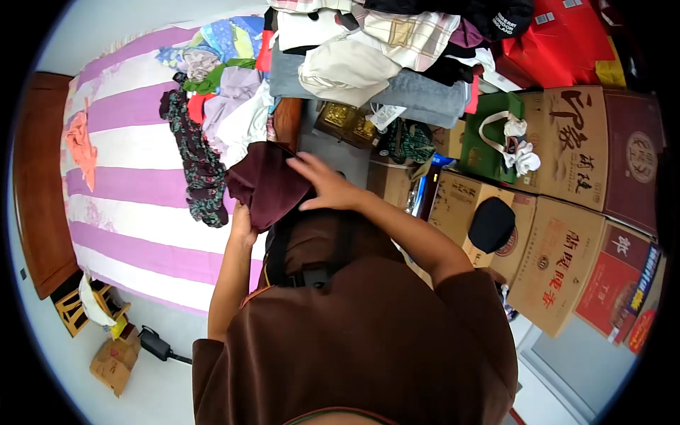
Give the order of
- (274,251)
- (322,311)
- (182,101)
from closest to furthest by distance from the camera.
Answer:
(322,311), (274,251), (182,101)

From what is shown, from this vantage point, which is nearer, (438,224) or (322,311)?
(322,311)

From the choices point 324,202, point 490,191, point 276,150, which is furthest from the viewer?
point 490,191

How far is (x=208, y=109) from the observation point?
658mm

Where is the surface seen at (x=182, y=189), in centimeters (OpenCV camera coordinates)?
(-78.5, -5.5, 87.4)

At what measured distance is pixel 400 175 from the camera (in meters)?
1.10

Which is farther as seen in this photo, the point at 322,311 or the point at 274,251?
the point at 274,251

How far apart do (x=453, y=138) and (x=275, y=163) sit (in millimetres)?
822

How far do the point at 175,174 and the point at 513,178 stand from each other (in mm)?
1521

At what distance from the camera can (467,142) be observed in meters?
0.88

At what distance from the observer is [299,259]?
13.52 inches

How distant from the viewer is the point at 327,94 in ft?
1.76

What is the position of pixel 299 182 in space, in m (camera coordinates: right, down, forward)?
(-0.094, -0.043, 0.490)

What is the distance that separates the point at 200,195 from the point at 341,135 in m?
0.76

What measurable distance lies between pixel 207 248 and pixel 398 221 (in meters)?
1.02

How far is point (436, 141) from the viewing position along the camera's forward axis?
99.5cm

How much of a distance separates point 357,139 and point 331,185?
72.1cm

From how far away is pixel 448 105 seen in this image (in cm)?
51.1

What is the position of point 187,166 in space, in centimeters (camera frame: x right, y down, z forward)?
(-70.2, -16.0, 80.6)

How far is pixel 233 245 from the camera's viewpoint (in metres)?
0.42

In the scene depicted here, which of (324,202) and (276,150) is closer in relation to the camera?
(324,202)

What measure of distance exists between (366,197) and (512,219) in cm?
71.2

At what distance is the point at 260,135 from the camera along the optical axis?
771mm
